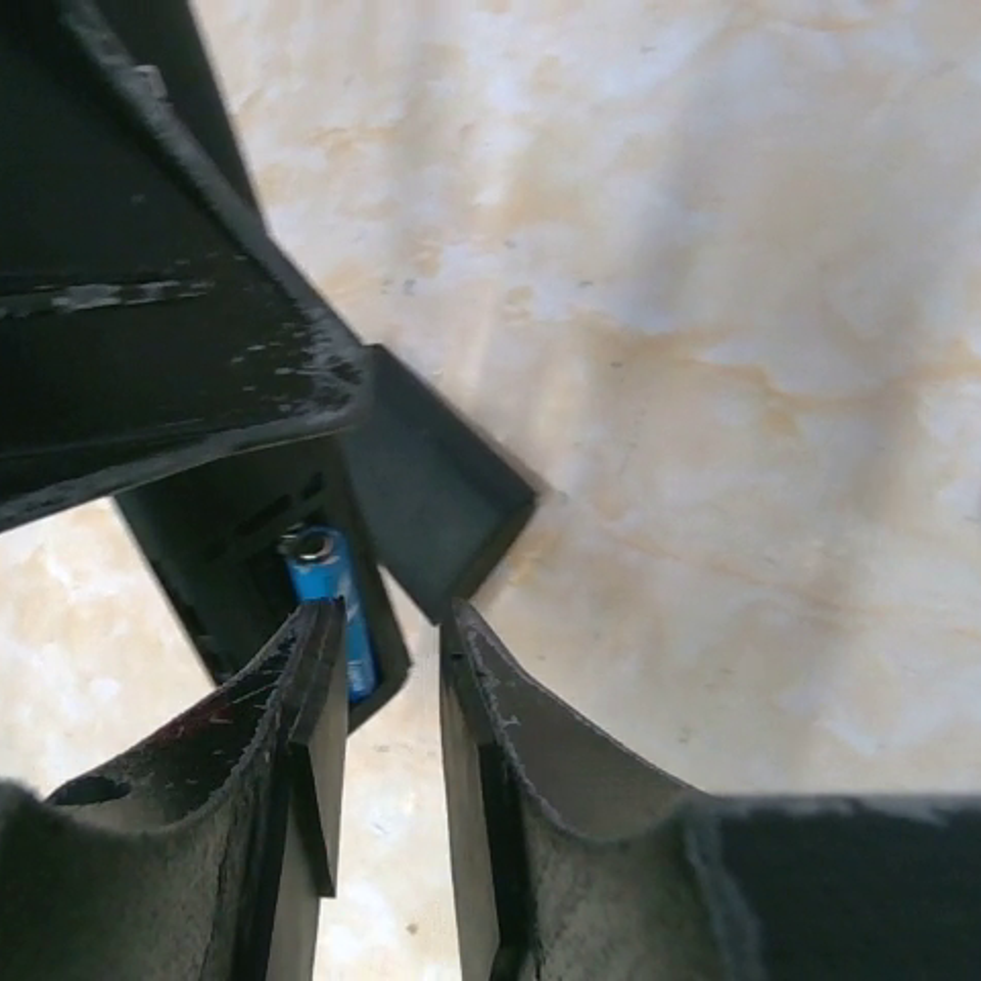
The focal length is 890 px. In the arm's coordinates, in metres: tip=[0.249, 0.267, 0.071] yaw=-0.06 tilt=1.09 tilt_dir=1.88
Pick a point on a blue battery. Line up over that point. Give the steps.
Blue battery: pixel (317, 552)
Spot straight below the gripper: (539, 612)
Gap right in the picture ≈ -0.015 m
Gap up in the picture ≈ 0.011 m
Picture right, in the arm's axes = (cos(yaw), sin(yaw)) = (cos(-0.06), sin(-0.06)) = (0.998, -0.060)
Picture up, in the arm's axes = (-sin(yaw), cos(yaw)) = (0.060, 0.998)
Move = gap right × picture right + gap up × picture up = -0.015 × (0.998, -0.060) + 0.011 × (0.060, 0.998) = (-0.014, 0.012) m
New position = tip + move = (0.249, 0.267) + (-0.014, 0.012) = (0.235, 0.279) m
Length of the move = √((-0.014)² + 0.012²) = 0.018 m
Already lined up (within 0.02 m)? 0.018 < 0.02, so yes
